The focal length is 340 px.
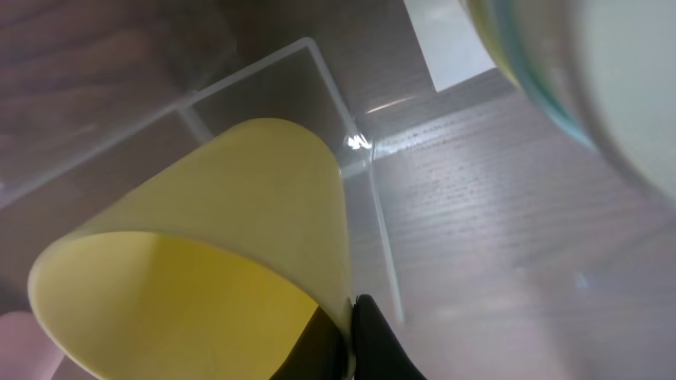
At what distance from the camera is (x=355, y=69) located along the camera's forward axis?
15.8 cm

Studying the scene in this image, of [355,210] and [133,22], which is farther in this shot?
[355,210]

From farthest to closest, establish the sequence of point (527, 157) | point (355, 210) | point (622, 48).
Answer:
1. point (355, 210)
2. point (527, 157)
3. point (622, 48)

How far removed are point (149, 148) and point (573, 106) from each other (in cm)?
21.9

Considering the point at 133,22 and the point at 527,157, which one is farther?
the point at 527,157

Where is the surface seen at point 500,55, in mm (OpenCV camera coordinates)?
(70, -60, 150)

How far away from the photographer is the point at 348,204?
0.20 meters

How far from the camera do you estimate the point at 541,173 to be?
7.16 inches

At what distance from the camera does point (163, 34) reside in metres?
0.15

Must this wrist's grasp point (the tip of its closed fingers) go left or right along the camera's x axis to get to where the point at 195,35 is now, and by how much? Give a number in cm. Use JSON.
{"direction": "left", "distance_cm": 6.5}

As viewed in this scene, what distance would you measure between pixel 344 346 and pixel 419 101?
0.13 meters

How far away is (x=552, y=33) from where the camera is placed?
14.4cm

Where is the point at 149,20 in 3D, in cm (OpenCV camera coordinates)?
(-8.6, -7.6, 15.2)

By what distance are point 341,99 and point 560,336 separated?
247mm

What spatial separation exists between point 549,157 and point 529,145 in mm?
14

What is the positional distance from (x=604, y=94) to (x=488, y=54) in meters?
0.06

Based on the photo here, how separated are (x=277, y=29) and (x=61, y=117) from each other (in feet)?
0.43

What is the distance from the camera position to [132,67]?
16.5 cm

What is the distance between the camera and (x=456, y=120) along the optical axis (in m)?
0.17

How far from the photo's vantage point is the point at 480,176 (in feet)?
0.61

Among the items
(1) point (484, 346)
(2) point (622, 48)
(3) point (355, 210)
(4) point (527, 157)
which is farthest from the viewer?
(1) point (484, 346)

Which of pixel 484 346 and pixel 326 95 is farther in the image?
pixel 484 346

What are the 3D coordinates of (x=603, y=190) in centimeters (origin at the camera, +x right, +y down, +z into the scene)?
(14.4, 0.0, 18.5)

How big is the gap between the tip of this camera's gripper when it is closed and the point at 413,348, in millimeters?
218

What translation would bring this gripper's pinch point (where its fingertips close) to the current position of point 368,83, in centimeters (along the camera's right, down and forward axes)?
(1.4, -8.4, 6.6)

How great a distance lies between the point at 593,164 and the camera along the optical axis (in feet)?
0.58

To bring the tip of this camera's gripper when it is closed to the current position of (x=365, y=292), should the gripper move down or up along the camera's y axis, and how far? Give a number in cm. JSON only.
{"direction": "down", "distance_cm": 3.9}
